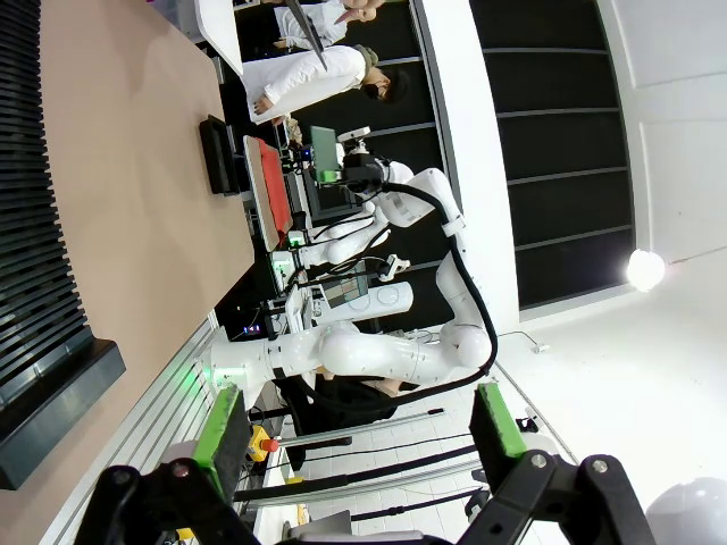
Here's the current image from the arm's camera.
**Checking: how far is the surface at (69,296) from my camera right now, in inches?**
11.2 inches

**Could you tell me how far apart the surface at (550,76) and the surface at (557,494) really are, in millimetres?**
5625 millimetres

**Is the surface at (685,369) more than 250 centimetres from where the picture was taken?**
yes

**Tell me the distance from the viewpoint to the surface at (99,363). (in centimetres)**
27.8 centimetres

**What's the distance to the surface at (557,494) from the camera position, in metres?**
0.105 metres

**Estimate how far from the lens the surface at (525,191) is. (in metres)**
4.901 metres

